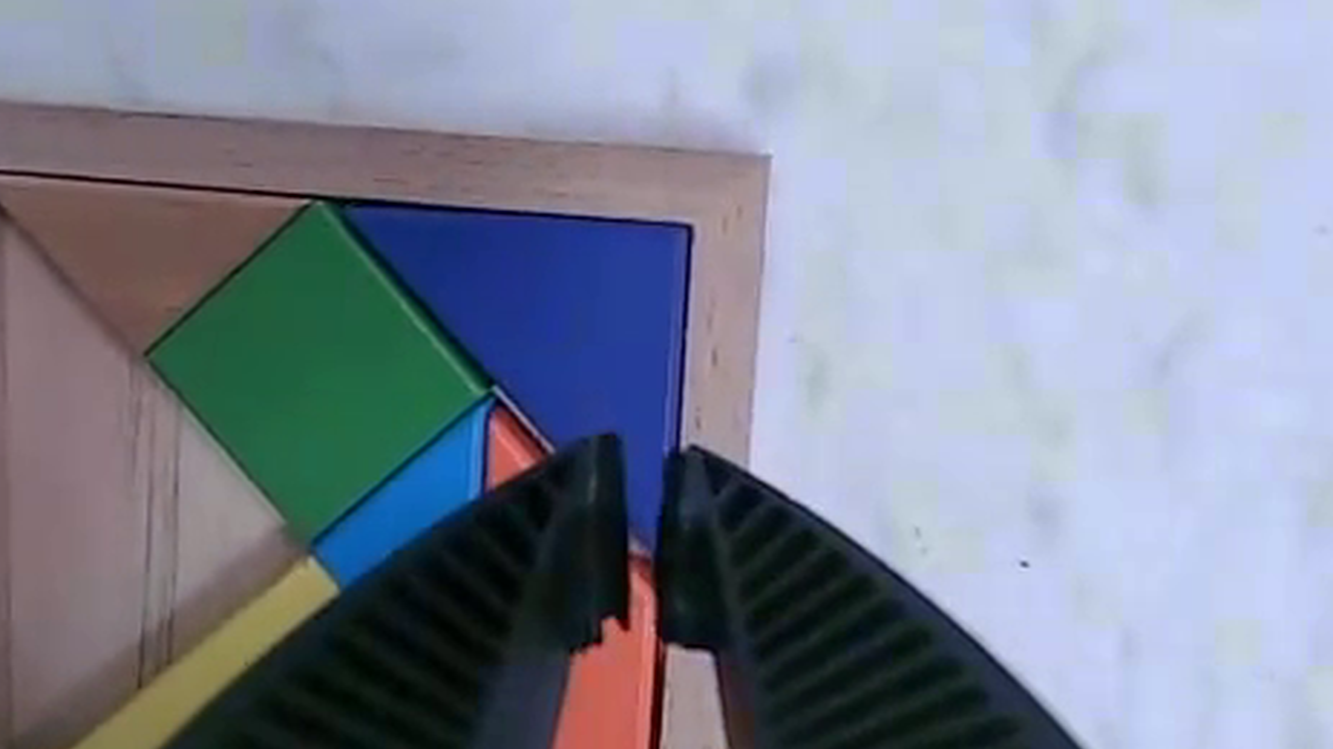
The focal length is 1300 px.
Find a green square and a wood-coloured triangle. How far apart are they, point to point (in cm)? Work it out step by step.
Green square: at (321, 375), depth ≈ 18.8 cm
Wood-coloured triangle: at (139, 252), depth ≈ 19.0 cm
Difference across the image ≈ 3.2 cm
Depth difference = 19.0 - 18.8 = 0.2 cm
Total distance = √(difference across the image² + depth difference²) = √(3.2² + 0.2²) = 3.2 cm
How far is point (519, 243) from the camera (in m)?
0.181
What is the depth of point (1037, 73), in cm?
17.4
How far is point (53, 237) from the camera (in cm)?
19.2
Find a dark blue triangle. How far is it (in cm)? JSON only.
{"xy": [568, 309], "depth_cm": 18.2}
